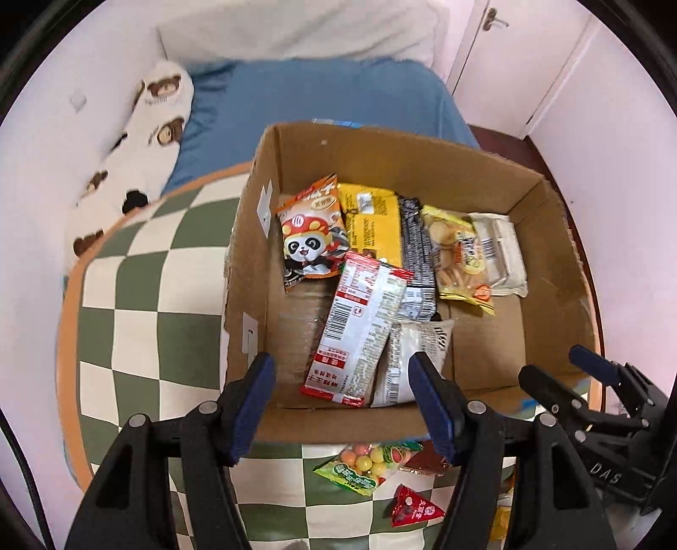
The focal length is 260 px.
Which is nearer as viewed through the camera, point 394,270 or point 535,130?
point 394,270

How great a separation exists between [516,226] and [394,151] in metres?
0.206

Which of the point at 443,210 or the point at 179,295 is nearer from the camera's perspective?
the point at 179,295

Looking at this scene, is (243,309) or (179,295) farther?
(179,295)

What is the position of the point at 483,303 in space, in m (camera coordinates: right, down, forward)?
(0.154, 0.020, 0.250)

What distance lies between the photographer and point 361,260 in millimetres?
216

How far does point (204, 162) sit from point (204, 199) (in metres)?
0.612

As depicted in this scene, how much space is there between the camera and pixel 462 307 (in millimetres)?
268

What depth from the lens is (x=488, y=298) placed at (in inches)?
9.86

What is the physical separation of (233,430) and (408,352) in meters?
0.180

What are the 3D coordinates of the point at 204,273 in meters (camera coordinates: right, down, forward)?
(-0.140, -0.012, 0.242)

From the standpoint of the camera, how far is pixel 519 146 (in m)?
1.505

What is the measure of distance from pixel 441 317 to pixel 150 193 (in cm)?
89.8

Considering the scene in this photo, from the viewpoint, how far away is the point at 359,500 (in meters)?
0.218

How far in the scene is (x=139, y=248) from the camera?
25.1 centimetres

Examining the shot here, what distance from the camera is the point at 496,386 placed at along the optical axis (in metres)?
0.247

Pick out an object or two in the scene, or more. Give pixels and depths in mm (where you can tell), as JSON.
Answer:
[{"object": "panda bag", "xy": [313, 236], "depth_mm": 235}, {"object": "open cardboard box", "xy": [546, 270], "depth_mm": 245}, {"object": "red triangular pack", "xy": [412, 505]}, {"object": "green-and-white checkered cushion", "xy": [140, 321], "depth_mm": 222}, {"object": "blue sheet", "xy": [321, 97], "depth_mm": 838}, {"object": "candy bag", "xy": [363, 465], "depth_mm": 212}]

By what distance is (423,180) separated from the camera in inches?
10.20
